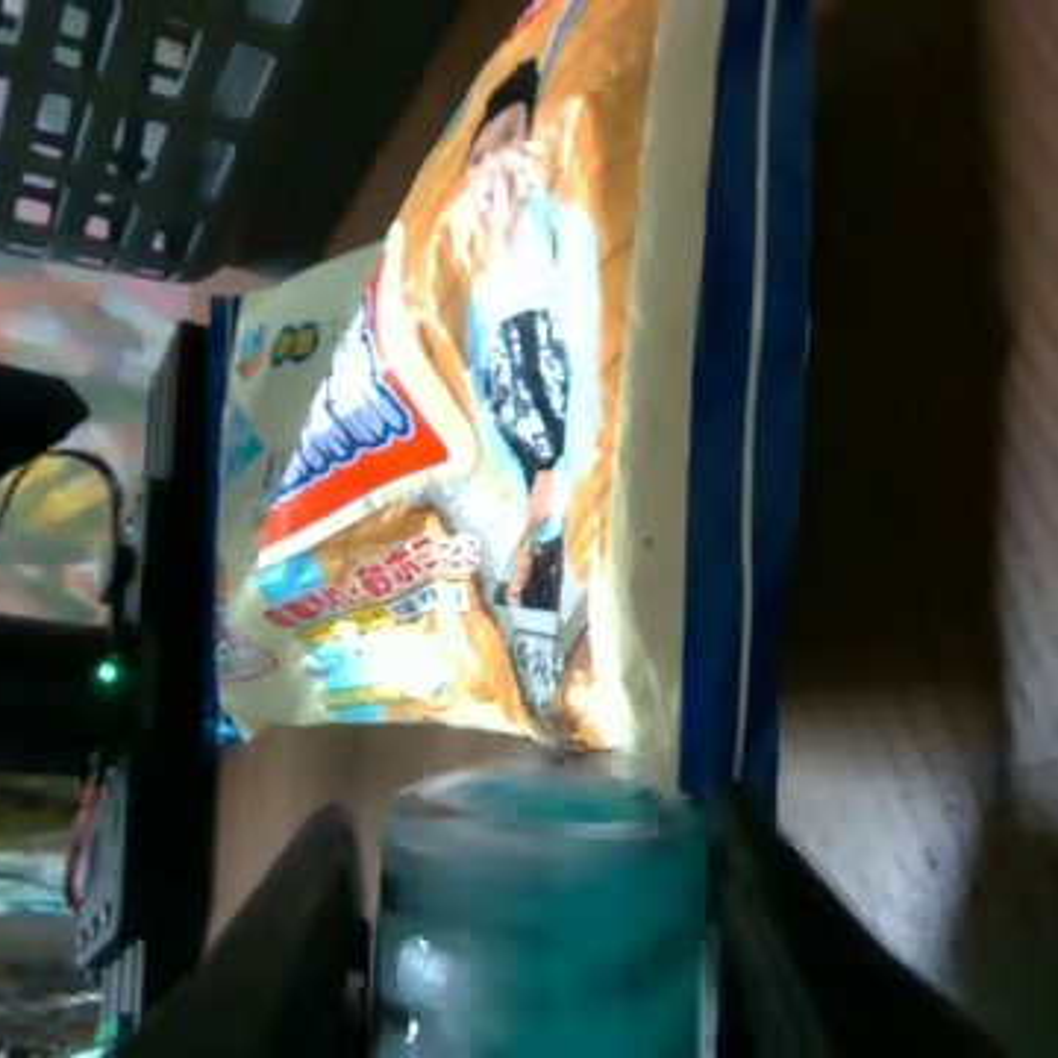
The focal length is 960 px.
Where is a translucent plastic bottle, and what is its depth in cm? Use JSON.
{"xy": [539, 950], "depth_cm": 7.2}
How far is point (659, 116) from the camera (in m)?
0.12
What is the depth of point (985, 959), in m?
0.10
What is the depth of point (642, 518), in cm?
10.9
